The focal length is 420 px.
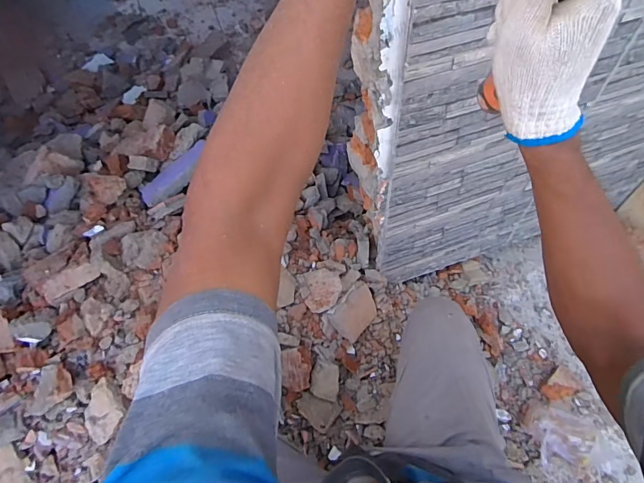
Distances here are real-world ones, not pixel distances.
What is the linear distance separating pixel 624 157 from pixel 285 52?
3.132ft

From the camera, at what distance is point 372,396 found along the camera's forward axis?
86.7cm

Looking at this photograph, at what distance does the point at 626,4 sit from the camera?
548mm

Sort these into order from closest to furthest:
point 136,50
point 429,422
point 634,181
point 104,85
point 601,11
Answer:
point 601,11 → point 429,422 → point 634,181 → point 104,85 → point 136,50

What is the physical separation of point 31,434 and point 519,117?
92.9 centimetres

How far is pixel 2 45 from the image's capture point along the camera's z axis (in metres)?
1.574

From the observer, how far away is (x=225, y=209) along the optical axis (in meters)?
0.285

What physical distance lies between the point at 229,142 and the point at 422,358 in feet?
1.945

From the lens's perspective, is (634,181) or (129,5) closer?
(634,181)

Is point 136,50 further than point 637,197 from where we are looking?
Yes

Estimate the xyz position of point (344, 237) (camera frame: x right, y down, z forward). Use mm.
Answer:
(58, -10, 1045)

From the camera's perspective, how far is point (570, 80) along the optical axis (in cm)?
29.0

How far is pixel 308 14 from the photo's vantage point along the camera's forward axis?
0.298m

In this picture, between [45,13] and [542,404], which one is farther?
[45,13]

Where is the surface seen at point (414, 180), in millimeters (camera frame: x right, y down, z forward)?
(164, -108, 736)

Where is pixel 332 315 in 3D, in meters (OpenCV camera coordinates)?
(0.025, 0.157, 0.900)

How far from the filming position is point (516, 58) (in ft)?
0.948

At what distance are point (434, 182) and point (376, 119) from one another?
20.7 cm

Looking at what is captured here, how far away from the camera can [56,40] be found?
1.657 meters

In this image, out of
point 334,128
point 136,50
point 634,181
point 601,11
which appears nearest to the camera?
point 601,11

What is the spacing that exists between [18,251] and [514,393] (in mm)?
1140

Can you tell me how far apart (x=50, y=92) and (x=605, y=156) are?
1680 mm

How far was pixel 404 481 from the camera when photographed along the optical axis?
0.527 meters
